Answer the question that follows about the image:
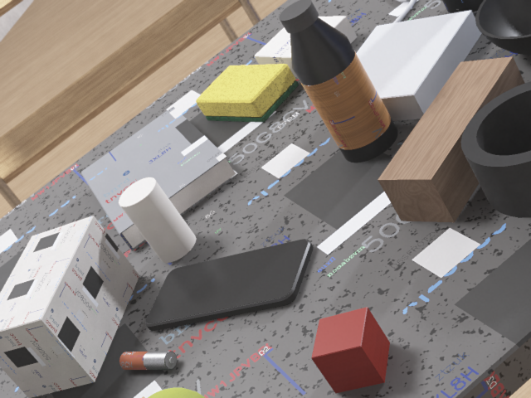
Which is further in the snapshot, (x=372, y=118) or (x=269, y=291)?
(x=372, y=118)

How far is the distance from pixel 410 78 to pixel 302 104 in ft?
0.520

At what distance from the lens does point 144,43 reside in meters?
2.025

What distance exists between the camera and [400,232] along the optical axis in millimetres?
797

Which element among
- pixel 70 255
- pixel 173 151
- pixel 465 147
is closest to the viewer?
pixel 465 147

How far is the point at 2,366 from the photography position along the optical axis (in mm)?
858

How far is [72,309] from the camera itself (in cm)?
84.8

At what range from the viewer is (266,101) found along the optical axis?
3.465ft

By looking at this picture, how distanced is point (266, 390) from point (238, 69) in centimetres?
47.7

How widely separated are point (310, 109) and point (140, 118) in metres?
0.276

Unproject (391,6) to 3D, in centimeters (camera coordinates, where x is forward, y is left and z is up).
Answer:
(112.0, -13.5, 20.7)

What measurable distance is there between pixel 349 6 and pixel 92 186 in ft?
1.159

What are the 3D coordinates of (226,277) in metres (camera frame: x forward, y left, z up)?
(0.855, 0.032, -0.064)

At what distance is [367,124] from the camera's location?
88.3cm

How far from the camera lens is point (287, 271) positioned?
817 millimetres

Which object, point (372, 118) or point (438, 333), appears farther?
point (372, 118)

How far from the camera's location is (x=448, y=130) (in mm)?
790
